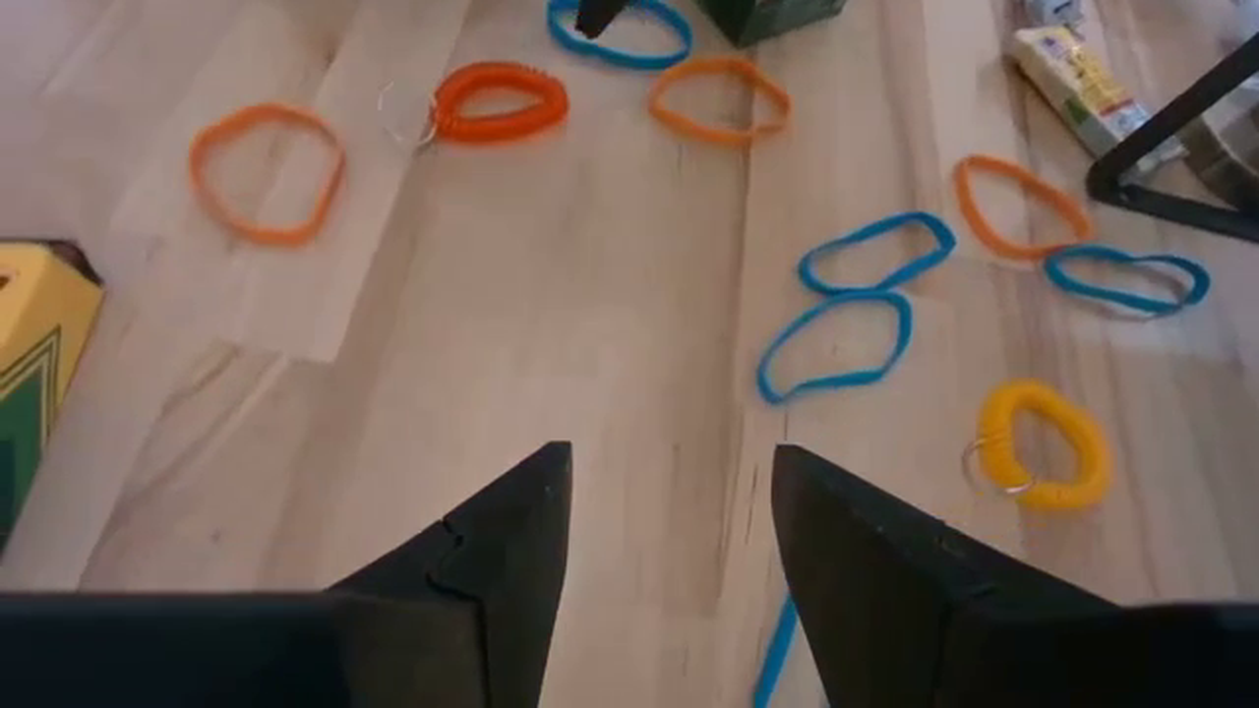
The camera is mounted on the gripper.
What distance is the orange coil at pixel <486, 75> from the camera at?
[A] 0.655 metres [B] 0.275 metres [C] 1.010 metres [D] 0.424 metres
B
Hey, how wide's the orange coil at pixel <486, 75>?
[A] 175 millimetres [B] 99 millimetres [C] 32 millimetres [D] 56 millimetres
D
